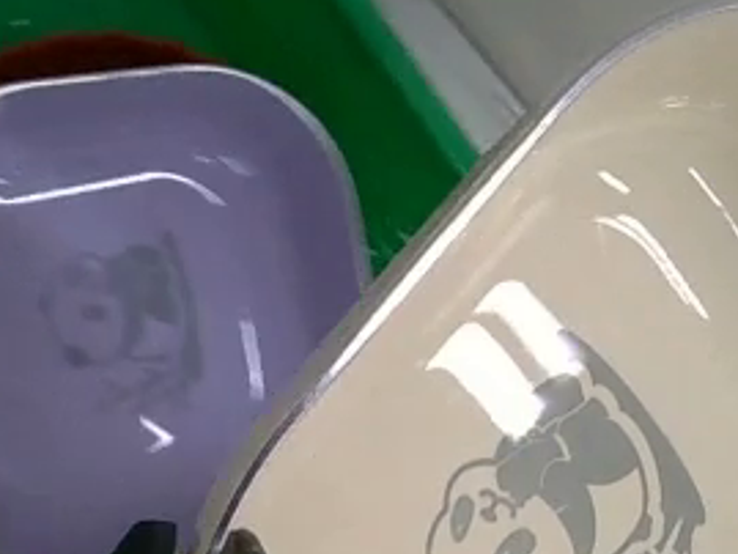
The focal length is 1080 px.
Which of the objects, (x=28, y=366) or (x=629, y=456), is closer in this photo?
(x=629, y=456)

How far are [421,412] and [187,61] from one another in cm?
21.9

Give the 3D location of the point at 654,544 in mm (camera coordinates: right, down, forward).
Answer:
(40, 38, 154)

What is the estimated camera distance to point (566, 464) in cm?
14.7

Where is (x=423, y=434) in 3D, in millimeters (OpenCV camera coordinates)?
(7, 20, 138)

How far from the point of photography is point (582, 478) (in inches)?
5.84

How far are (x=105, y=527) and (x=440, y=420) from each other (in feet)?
0.635

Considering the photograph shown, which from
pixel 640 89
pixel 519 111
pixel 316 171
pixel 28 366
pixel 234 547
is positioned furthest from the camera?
pixel 519 111

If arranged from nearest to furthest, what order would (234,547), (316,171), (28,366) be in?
1. (234,547)
2. (28,366)
3. (316,171)

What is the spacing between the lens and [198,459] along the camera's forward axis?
332 millimetres

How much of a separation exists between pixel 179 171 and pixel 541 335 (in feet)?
0.672

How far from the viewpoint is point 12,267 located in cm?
30.6

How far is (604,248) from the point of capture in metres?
0.152

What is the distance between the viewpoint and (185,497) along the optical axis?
0.326 meters

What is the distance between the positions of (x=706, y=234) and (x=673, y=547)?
0.045 metres

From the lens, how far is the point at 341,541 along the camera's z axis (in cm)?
13.4

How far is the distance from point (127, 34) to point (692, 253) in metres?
0.214

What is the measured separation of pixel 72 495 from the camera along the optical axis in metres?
0.302

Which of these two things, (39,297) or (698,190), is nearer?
(698,190)

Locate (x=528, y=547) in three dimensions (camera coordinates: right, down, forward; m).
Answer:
(0.021, 0.036, 0.144)

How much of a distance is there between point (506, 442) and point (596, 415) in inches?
0.59

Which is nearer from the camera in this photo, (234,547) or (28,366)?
(234,547)

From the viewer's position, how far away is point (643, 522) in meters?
0.153
